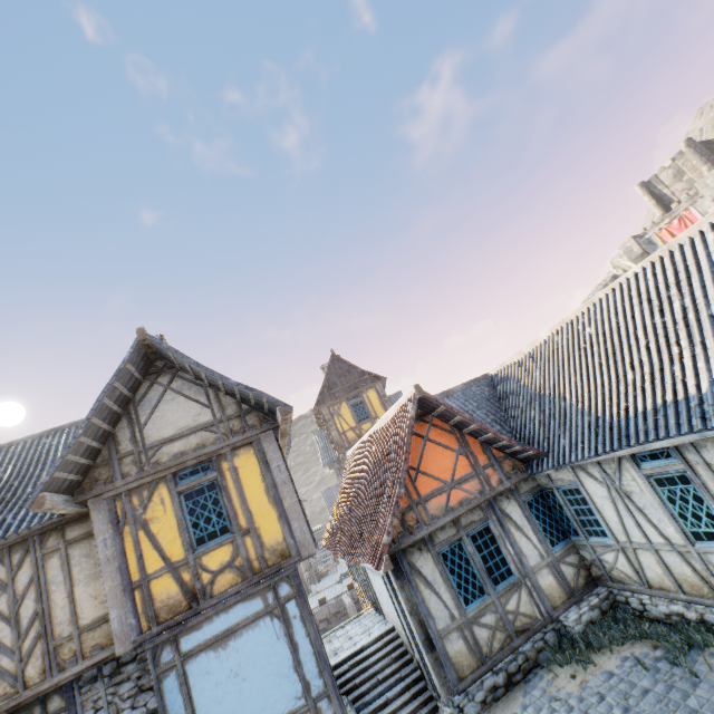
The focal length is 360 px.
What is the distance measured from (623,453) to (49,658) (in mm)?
11896

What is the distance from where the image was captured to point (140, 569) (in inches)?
286

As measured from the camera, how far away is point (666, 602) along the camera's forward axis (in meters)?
7.12

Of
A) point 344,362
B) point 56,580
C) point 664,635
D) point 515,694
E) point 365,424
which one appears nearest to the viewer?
point 664,635

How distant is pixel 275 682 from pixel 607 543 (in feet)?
25.0

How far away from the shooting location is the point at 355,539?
9.66 m

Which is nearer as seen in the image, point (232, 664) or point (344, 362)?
point (232, 664)

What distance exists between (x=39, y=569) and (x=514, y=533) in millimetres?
10767

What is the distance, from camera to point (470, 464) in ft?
28.9

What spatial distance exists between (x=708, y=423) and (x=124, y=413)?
11170 millimetres

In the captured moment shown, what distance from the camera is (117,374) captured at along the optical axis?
7.70m

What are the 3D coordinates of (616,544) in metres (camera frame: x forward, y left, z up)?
(7.85, -5.70, -4.13)

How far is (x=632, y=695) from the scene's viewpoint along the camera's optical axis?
596 cm

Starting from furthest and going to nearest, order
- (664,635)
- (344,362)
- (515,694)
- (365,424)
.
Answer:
(344,362)
(365,424)
(515,694)
(664,635)

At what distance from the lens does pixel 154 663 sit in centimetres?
670

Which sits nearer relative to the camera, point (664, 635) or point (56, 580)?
point (664, 635)

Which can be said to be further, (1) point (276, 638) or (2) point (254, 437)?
(2) point (254, 437)

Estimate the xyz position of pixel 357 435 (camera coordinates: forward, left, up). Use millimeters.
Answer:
(21375, -33, -4709)

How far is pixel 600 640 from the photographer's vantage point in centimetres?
738

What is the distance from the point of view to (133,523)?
7.57 m

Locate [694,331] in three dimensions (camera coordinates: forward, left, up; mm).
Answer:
(6051, -5720, 425)

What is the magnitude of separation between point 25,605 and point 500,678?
9956mm

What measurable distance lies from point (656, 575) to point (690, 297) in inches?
219
